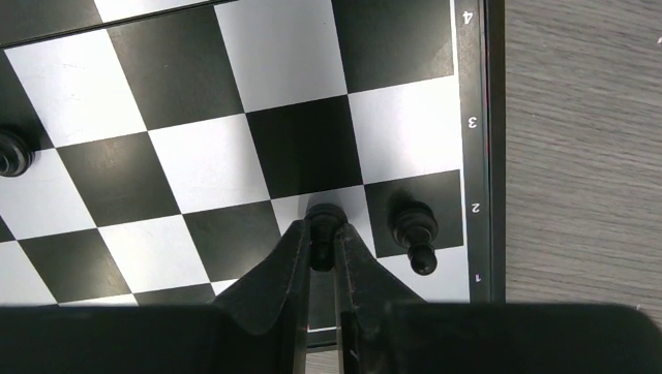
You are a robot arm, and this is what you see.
What's the camera depth reading for the spot at (116, 24)? Report lengths in inches.
4.8 inches

Say how much deeper the spot at (312, 338) sits than the spot at (629, 126). Report lengths in inches.
1.2 inches

distance camera the spot at (266, 323)
Report lengths in inches.
2.6 inches

